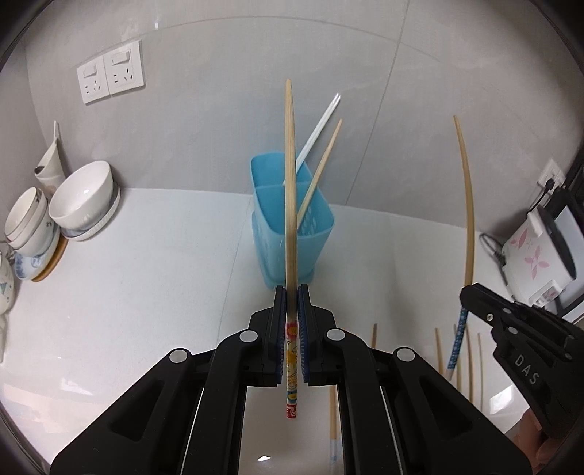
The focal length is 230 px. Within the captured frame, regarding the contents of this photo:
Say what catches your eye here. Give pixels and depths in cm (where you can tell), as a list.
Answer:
- blue holder [310,237]: 23.5 cm
- white chopstick [318,127]: 29.6 cm
- wooden chopstick [321,167]
- bowls [82,197]
- floral-handled chopstick [290,204]: 13.0 cm

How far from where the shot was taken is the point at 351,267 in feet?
1.226

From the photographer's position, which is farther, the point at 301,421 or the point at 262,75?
the point at 262,75

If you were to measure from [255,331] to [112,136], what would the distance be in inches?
19.37

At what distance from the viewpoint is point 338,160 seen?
1.223 feet

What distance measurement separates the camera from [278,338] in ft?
0.265

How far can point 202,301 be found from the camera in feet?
1.018

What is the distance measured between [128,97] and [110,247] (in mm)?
287

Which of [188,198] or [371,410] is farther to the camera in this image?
[188,198]

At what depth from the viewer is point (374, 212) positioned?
0.462 metres

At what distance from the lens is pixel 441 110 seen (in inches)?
10.24

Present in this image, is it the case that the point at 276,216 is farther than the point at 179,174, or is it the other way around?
the point at 179,174

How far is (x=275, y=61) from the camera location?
240mm

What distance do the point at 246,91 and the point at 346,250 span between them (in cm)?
31.7

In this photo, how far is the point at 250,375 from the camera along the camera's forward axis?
0.066 meters

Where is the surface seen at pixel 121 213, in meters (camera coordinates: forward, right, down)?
(0.390, -0.370, -0.060)

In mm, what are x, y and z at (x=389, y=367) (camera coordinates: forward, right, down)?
(67, 36, 46)

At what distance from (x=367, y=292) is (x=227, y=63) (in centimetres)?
41.9
